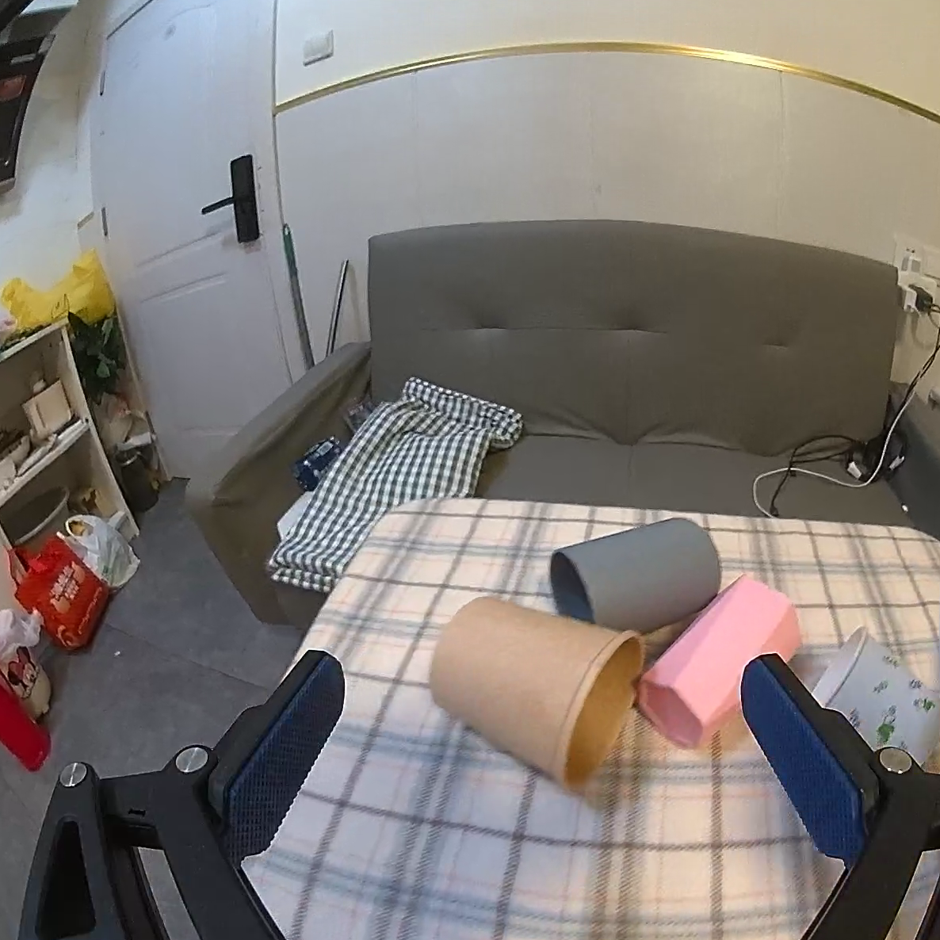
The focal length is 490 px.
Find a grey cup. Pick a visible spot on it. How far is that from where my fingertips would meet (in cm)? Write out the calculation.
Where the fingertips would meet: at (541, 646), depth: about 13.1 cm
Grey cup: at (644, 578), depth: about 29.0 cm
Ahead = object depth - fingertip depth = 29.0 - 13.1 = 15.9 cm
Right of the fingertips: about 6.3 cm
Down from the fingertips: about 0.1 cm
Total distance = sqrt(ahead^2 + right^2 + down^2) = sqrt(15.9^2 + 6.3^2 + 0.1^2) = 17.1 cm
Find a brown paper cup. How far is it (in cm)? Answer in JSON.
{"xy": [543, 685], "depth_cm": 20.9}
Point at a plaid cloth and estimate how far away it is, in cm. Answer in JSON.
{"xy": [420, 445], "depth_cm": 85.6}
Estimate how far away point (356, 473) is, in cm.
80.3
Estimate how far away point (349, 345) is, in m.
1.082
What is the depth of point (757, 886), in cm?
17.9
